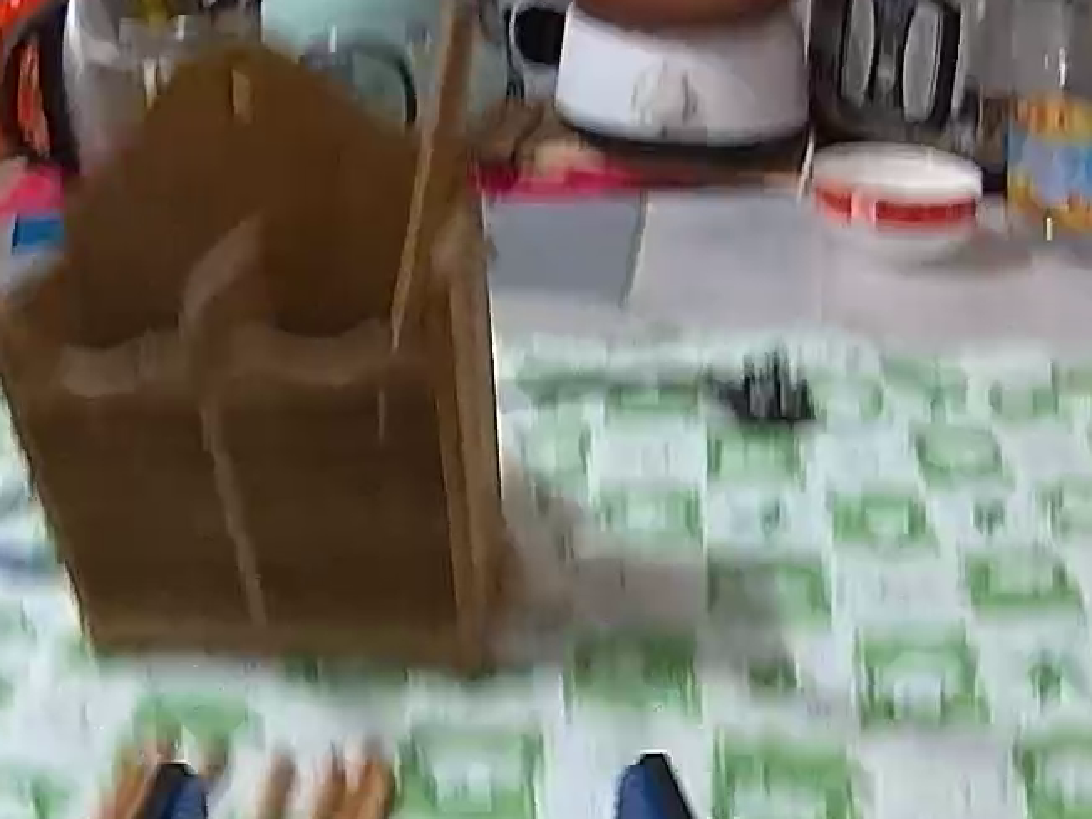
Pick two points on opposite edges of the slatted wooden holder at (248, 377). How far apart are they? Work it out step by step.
True size ≈ 19.6 cm
Opposite edges: (219, 53), (263, 654)
Apparent size = √((263 − 219)² + (654 − 53)²) = 603 px
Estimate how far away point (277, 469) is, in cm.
30.2
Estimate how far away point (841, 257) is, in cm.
64.2
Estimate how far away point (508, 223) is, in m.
0.771
